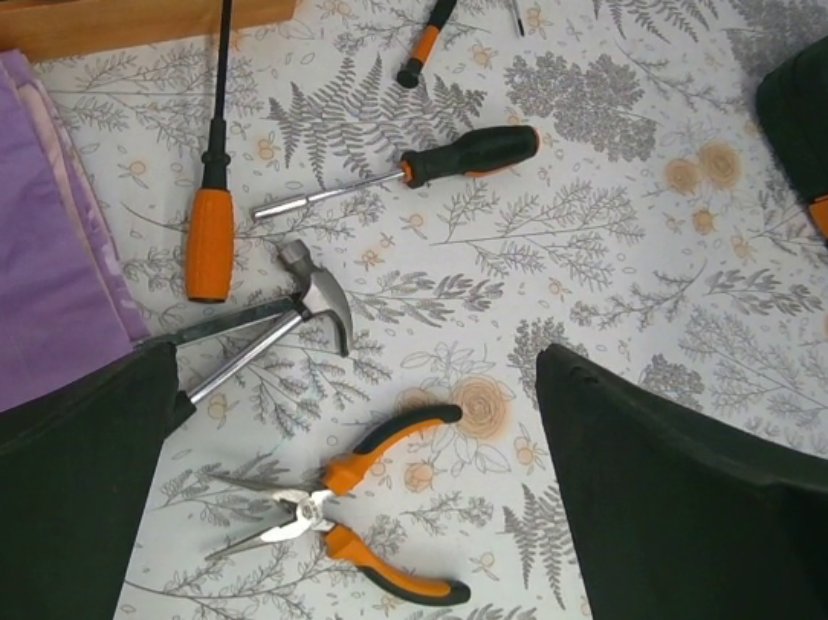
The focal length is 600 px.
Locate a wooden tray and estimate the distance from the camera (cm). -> (107, 2), 32.4 centimeters
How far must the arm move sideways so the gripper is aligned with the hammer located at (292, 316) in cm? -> Should be 4.0 centimeters to the left.
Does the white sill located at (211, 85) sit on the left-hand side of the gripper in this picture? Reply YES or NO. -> This photo doesn't show any white sill.
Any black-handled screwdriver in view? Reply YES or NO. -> YES
